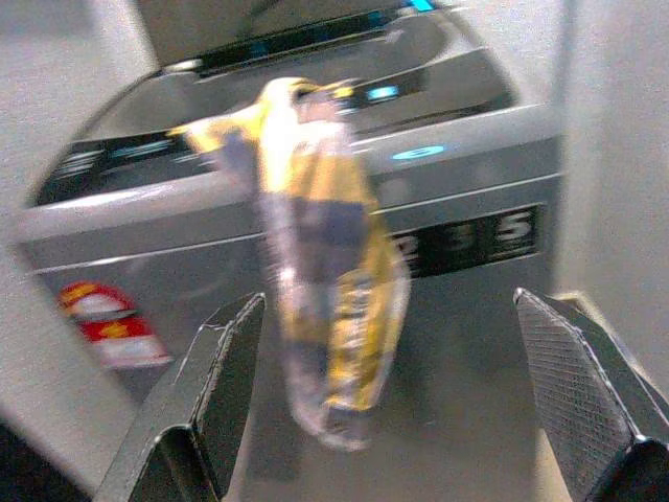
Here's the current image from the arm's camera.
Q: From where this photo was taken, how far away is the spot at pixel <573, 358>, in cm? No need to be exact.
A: 8 cm
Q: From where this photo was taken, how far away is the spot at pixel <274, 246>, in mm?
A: 327 mm
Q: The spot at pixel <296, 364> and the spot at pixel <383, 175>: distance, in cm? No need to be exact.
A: 18 cm
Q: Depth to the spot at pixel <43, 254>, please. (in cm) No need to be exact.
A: 36 cm
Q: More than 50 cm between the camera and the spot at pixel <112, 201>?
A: no
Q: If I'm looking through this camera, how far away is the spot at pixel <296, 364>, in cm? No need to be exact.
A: 38 cm
